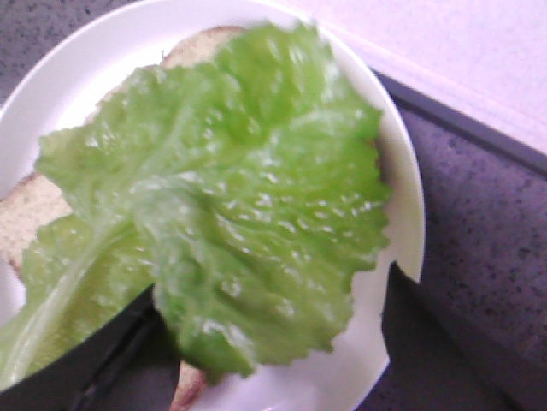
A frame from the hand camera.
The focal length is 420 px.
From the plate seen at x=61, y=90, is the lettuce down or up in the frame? down
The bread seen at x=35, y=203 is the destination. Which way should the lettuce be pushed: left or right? left
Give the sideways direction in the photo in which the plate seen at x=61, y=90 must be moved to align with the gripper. right
